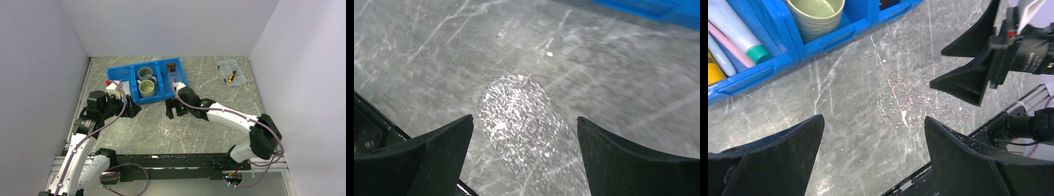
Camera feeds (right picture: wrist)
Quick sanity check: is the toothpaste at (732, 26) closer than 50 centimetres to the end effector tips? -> Yes
